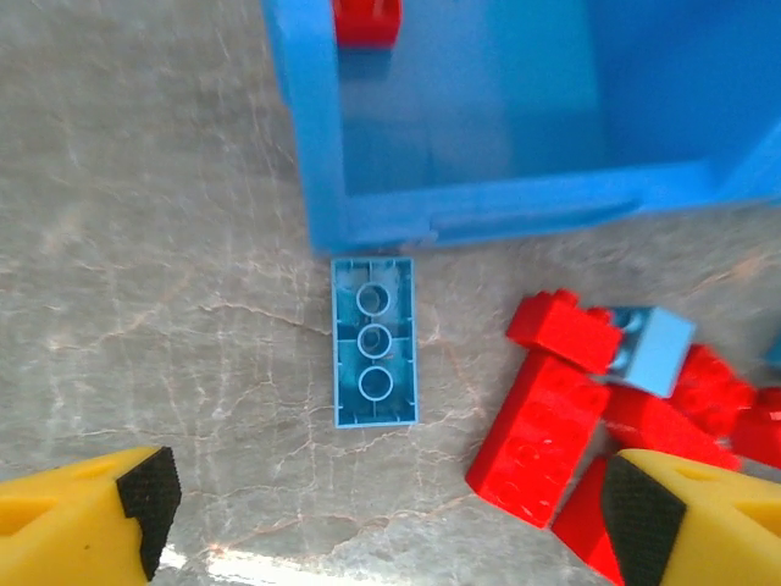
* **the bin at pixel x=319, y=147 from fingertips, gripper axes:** 1 inch left, then 2 inches up, then 2 inches forward.
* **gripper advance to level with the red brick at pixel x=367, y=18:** 6 inches.
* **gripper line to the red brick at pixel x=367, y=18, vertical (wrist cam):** 3 inches up.
